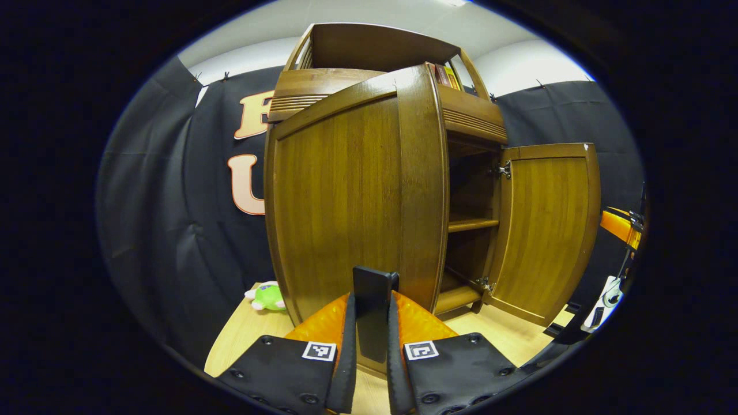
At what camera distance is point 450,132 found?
32.8cm

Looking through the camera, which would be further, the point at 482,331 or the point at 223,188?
the point at 223,188

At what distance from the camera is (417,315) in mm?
95

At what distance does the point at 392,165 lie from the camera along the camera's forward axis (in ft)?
0.503

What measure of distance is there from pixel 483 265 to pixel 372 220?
49.3 cm

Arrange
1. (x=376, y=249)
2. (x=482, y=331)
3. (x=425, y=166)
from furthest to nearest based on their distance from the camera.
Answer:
(x=482, y=331) → (x=376, y=249) → (x=425, y=166)

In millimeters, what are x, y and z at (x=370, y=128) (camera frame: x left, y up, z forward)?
(-2, 88, 159)

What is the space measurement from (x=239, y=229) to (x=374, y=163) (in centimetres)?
92.5

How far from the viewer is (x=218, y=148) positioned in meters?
0.671

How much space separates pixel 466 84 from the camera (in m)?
0.904

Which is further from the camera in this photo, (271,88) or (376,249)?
(271,88)

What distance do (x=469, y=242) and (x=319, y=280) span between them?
0.509m

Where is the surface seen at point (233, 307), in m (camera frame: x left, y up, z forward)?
(0.790, -0.648, 0.718)

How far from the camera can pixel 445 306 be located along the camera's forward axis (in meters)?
0.442

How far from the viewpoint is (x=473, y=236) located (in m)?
0.517

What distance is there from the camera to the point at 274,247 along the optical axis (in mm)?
296

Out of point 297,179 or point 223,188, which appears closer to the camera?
point 297,179

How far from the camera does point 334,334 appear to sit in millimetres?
78

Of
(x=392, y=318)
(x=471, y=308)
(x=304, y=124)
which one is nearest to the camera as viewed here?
(x=392, y=318)

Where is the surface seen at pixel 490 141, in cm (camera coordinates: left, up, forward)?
(-29.9, 19.2, 35.1)

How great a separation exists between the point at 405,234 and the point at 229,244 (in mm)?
1028

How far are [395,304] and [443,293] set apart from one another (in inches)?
20.53

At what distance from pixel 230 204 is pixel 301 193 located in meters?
0.794
